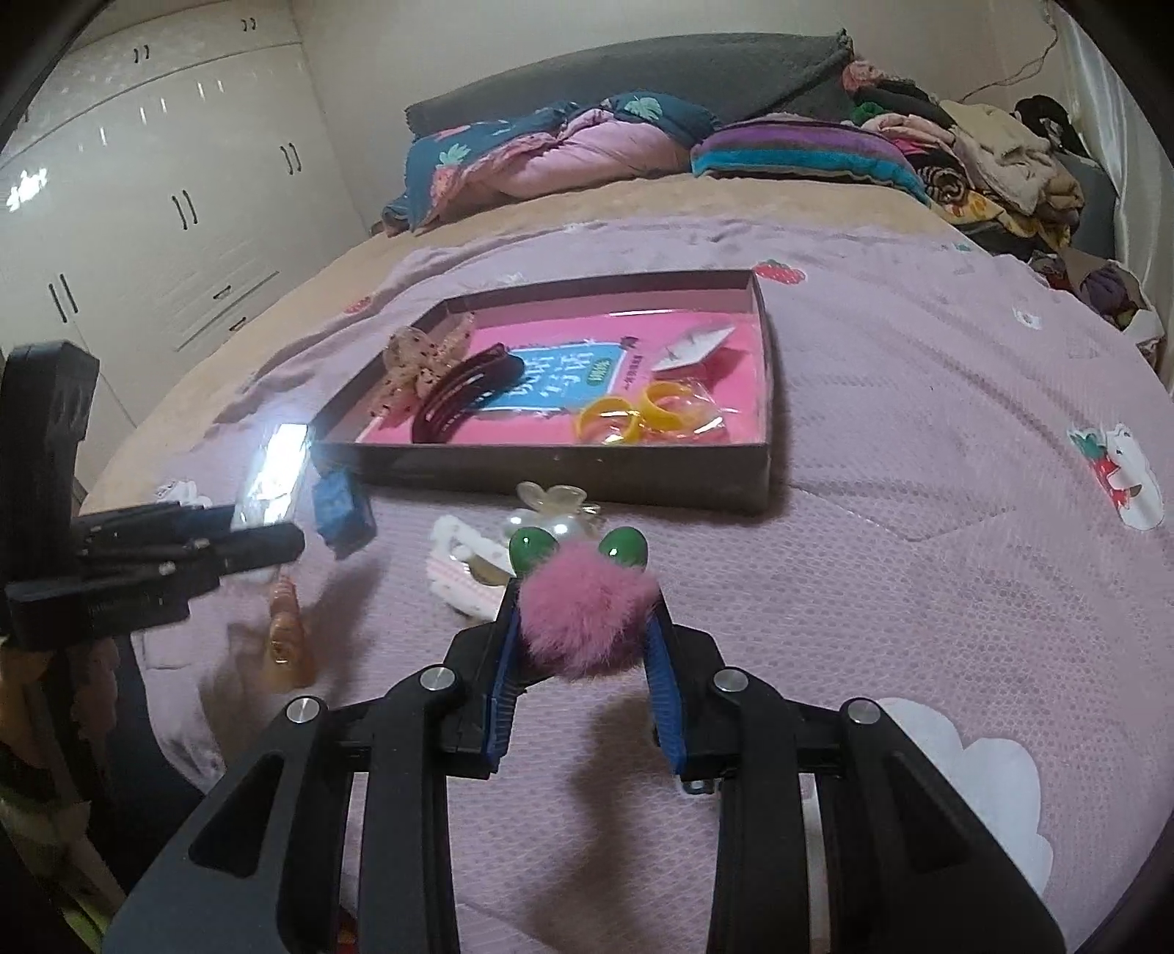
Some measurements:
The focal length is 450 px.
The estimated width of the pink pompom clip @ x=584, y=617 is 31 millimeters.
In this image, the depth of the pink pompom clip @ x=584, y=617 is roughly 98 millimeters.
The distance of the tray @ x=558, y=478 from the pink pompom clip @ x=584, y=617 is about 123 millimeters.
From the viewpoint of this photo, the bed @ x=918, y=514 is 166 millimeters away.
